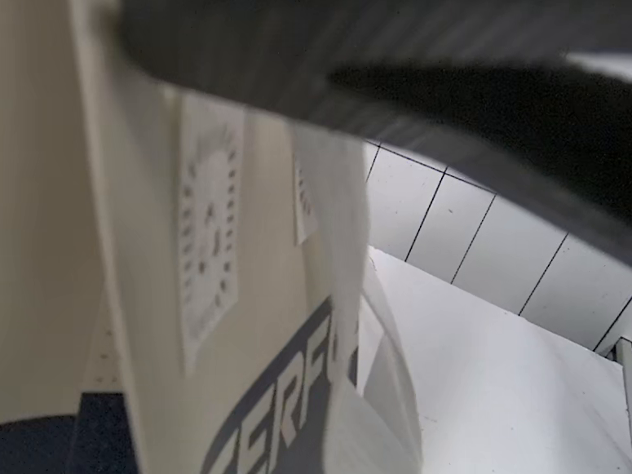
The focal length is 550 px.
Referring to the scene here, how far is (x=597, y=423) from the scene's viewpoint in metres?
0.515

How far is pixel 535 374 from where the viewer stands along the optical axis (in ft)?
1.806

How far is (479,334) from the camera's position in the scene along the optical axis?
22.83 inches

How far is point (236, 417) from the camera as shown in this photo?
98mm

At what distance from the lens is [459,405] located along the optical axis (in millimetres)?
465

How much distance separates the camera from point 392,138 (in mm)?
59
